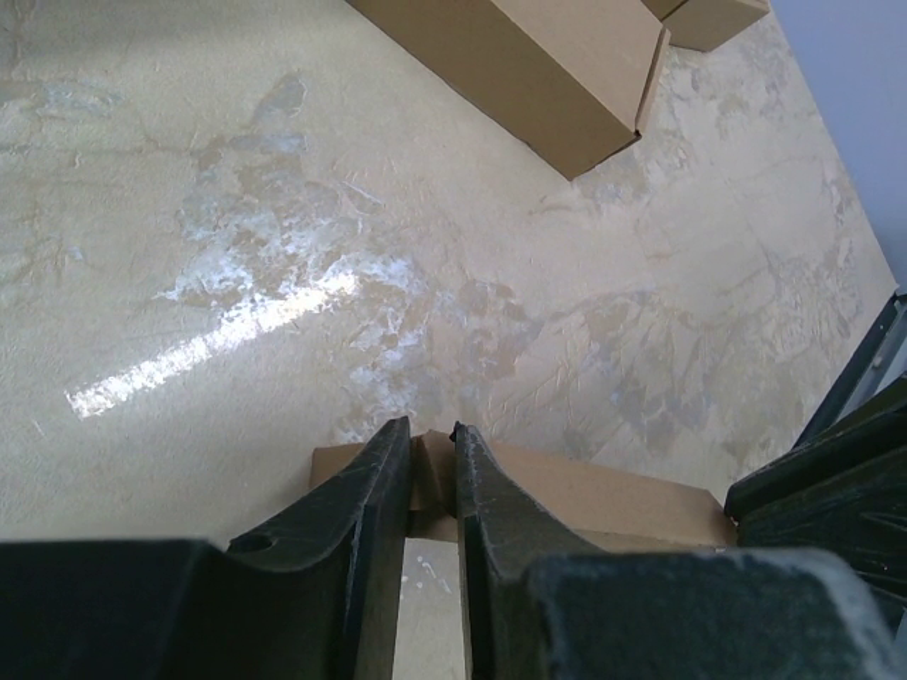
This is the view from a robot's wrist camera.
Camera view: the paper box at [621, 510] left or right of the gripper? Tell me briefly.
My answer: right.
